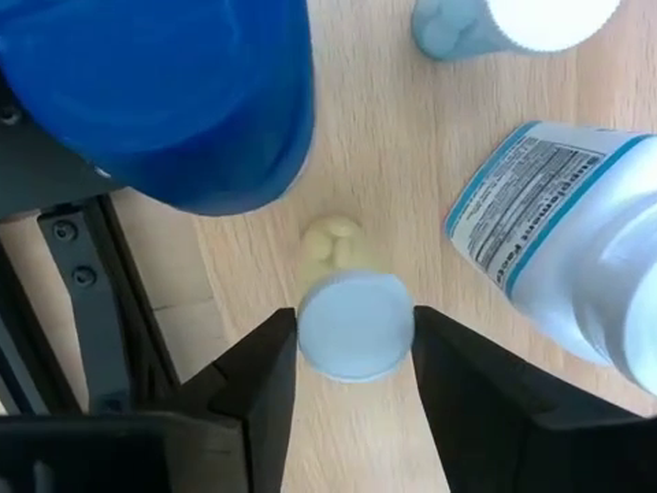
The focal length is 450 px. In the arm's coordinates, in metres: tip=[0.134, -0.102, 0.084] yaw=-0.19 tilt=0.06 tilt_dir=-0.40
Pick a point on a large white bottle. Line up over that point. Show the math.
Large white bottle: pixel (616, 247)
Where the gripper would land: (353, 328)
Offset right in the image ≈ 0.048 m
Offset up in the image ≈ 0.027 m
Image right, in the arm's axes = (cos(yaw), sin(yaw)) = (cos(-0.19), sin(-0.19)) = (0.982, -0.189)
Image up, in the arm's axes = (-sin(yaw), cos(yaw)) = (0.189, 0.982)
Move = offset right × image right + offset up × image up = 0.048 × (0.982, -0.189) + 0.027 × (0.189, 0.982) = (0.052, 0.017) m
Goal = tip + move = (0.134, -0.102) + (0.052, 0.017) = (0.186, -0.085) m
Distance to move = √(0.052² + 0.017²) = 0.055 m
Lined up to begin with (within 0.02 m)? 0.055 ≥ 0.02, so no
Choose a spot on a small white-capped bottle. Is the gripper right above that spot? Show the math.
Small white-capped bottle: pixel (352, 319)
Where the gripper would land: (353, 328)
Offset right in the image ≈ -0.001 m
Offset up in the image ≈ 0.007 m
Image right, in the arm's axes = (cos(yaw), sin(yaw)) = (cos(-0.19), sin(-0.19)) = (0.982, -0.189)
Image up, in the arm's axes = (-sin(yaw), cos(yaw)) = (0.189, 0.982)
Move = offset right × image right + offset up × image up = -0.001 × (0.982, -0.189) + 0.007 × (0.189, 0.982) = (0.000, 0.007) m
Goal = tip + move = (0.134, -0.102) + (0.000, 0.007) = (0.134, -0.095) m
Distance to move = √(0.000² + 0.007²) = 0.007 m
Lined up (within 0.02 m)? 0.007 < 0.02, so yes
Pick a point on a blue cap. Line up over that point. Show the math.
Blue cap: pixel (166, 89)
Where the gripper would land: (353, 328)
Offset right in the image ≈ -0.030 m
Offset up in the image ≈ 0.056 m
Image right, in the arm's axes = (cos(yaw), sin(yaw)) = (cos(-0.19), sin(-0.19)) = (0.982, -0.189)
Image up, in the arm's axes = (-sin(yaw), cos(yaw)) = (0.189, 0.982)
Move = offset right × image right + offset up × image up = -0.030 × (0.982, -0.189) + 0.056 × (0.189, 0.982) = (-0.019, 0.061) m
Goal = tip + move = (0.134, -0.102) + (-0.019, 0.061) = (0.115, -0.041) m
Distance to move = √((-0.019)² + 0.061²) = 0.064 m
Lined up to begin with (within 0.02 m)? 0.064 ≥ 0.02, so no
